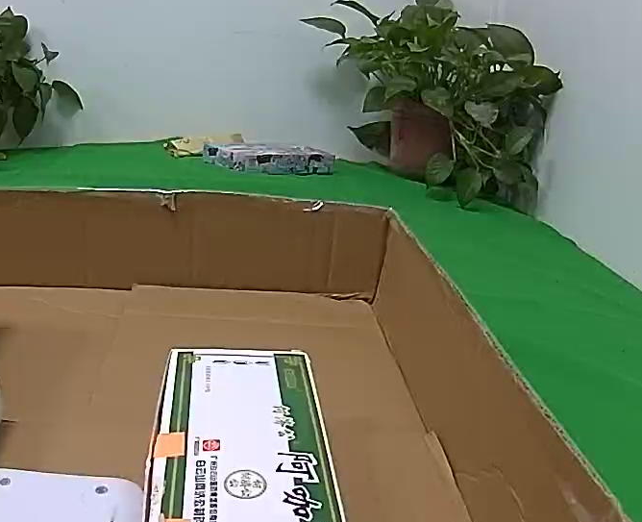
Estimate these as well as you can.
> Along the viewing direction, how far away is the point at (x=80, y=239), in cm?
40.7cm
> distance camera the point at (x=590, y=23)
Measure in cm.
81.4cm
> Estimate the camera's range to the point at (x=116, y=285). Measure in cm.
41.9cm
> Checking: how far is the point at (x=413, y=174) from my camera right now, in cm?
109.6cm
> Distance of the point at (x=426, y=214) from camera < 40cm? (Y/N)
N
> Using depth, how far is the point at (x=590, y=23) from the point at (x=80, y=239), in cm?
81.6cm
